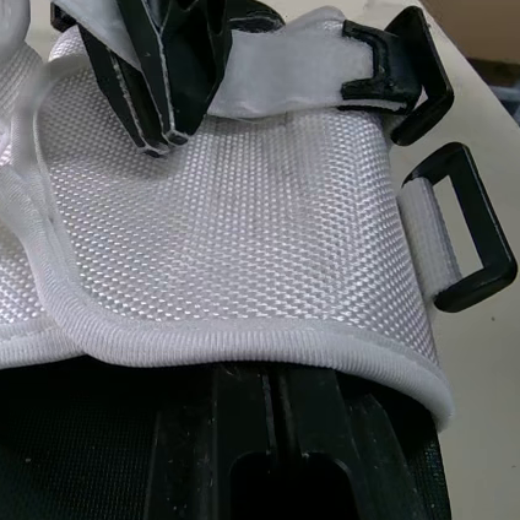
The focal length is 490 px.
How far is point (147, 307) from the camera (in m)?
0.09
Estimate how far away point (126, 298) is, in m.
0.09
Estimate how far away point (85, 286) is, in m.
0.08
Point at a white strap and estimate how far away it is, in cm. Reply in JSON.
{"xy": [437, 269], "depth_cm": 10.7}
